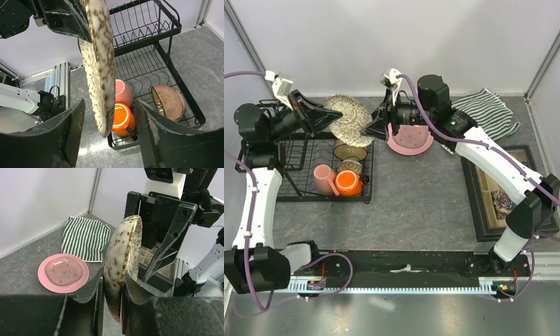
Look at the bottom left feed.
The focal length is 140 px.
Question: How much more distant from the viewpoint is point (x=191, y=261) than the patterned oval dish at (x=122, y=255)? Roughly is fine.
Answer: 83 cm

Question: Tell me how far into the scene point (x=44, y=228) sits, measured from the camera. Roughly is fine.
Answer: 72 cm

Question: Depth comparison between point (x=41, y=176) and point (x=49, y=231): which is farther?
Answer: point (x=49, y=231)

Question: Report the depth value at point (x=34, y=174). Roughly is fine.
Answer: 52 cm

